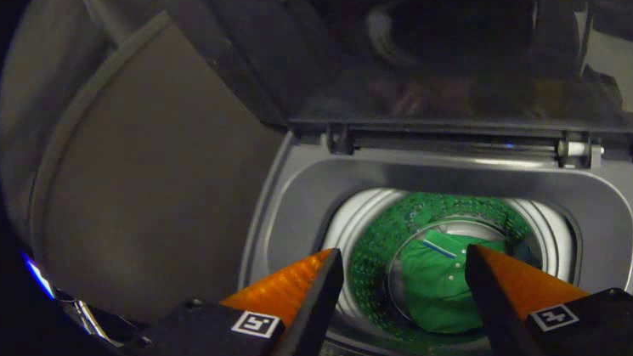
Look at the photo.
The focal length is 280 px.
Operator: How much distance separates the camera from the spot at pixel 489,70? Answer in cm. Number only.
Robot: 13.8
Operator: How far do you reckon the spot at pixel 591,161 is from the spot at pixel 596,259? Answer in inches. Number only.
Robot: 4.3
